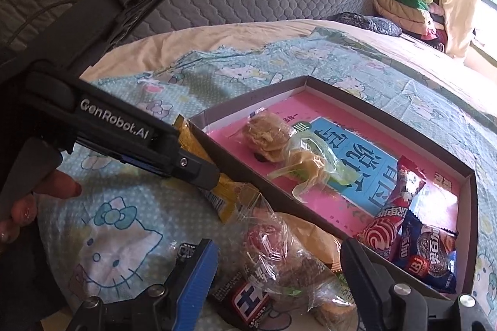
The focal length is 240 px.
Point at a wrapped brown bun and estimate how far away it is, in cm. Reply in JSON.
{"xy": [264, 136], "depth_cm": 22.9}
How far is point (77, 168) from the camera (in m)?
0.184
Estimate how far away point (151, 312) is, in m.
0.062
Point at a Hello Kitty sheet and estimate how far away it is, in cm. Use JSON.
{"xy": [120, 259], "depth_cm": 14.1}
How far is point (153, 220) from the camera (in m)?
0.173
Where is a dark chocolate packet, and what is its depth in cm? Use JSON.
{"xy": [245, 301], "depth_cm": 13.5}
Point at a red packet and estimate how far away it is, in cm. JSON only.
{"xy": [384, 226], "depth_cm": 17.7}
